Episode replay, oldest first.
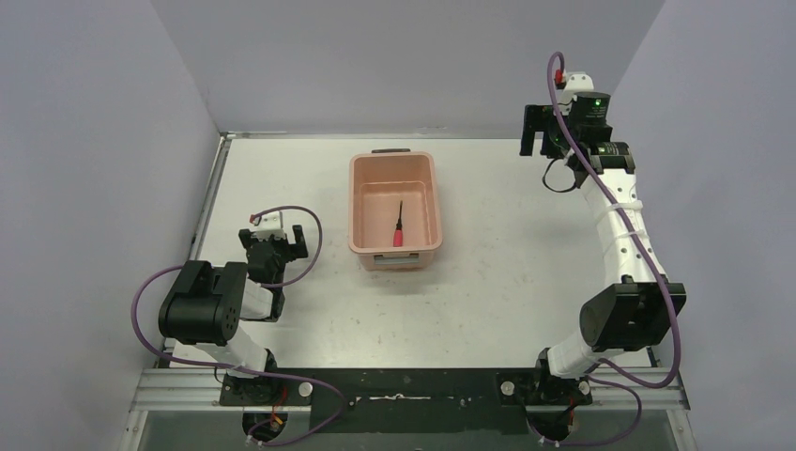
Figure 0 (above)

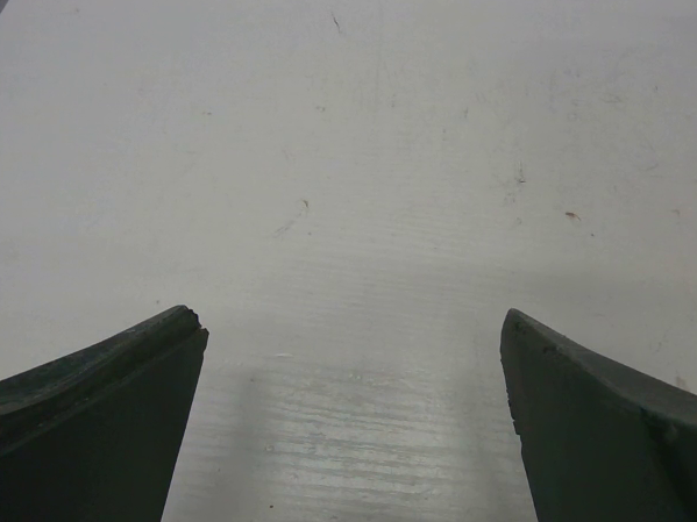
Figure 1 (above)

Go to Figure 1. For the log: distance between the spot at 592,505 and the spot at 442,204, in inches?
Around 5.7 in
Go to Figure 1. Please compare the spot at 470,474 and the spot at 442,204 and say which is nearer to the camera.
The spot at 470,474
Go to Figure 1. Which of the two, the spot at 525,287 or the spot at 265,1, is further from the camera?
The spot at 265,1
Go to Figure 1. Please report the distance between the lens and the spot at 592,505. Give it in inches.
Around 3.5 in
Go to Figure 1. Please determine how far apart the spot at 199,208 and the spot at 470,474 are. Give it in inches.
Around 6.0 in
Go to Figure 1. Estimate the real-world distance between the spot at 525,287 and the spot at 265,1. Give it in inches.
Around 8.4 in
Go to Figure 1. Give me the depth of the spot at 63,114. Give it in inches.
Around 9.8 in
